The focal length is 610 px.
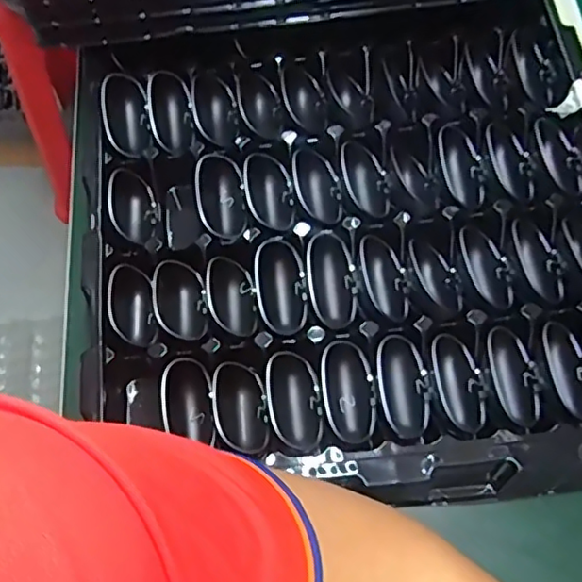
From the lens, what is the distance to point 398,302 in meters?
0.382

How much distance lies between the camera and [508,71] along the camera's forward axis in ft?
1.505

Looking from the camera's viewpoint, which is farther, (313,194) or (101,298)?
(313,194)

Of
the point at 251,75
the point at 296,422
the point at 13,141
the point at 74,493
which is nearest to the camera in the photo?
the point at 74,493

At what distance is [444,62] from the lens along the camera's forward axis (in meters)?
0.459

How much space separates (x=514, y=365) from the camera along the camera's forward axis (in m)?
0.363

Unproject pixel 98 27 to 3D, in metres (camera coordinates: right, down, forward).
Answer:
(-0.129, -0.173, 0.421)

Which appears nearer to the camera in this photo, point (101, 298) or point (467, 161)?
point (101, 298)

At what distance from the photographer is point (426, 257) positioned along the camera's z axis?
0.398 meters

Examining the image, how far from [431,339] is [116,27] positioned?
0.291 m

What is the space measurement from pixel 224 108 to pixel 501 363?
0.860ft

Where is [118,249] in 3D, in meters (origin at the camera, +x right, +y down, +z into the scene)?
(-0.110, -0.025, 0.384)

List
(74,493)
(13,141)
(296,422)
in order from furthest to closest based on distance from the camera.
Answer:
1. (13,141)
2. (296,422)
3. (74,493)

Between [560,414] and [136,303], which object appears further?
[136,303]

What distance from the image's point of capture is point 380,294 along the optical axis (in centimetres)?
38.7

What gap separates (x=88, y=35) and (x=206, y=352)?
236mm

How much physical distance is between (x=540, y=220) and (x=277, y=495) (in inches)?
10.82

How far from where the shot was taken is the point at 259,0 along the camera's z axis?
1.393ft

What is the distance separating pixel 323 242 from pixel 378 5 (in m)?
0.168

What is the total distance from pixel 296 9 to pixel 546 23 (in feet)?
0.572

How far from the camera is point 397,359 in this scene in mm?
362

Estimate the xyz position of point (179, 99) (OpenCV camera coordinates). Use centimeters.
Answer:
(-8.1, -13.6, 45.4)

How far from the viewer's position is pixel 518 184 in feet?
1.381
